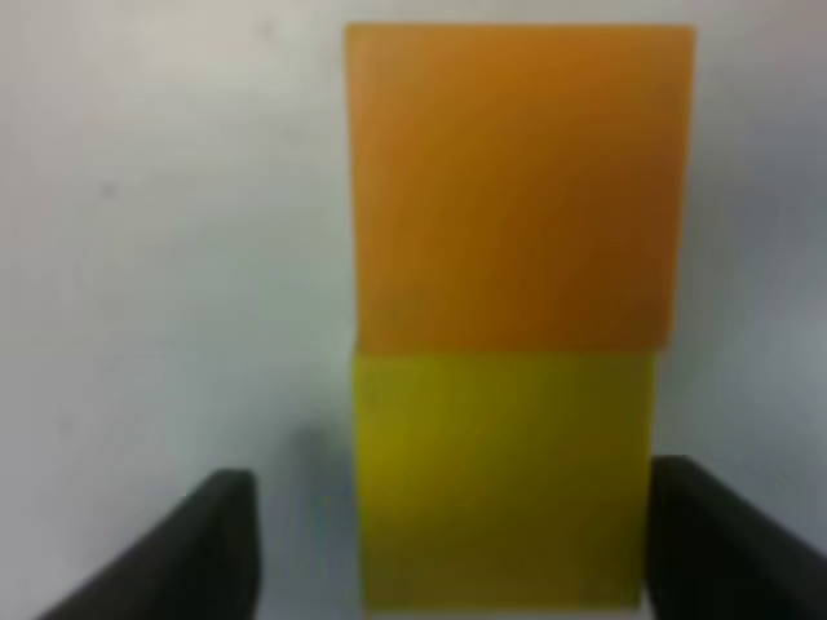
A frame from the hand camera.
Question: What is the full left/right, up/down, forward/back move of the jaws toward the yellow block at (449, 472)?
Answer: Right: 2 mm; up: 10 mm; back: 6 mm.

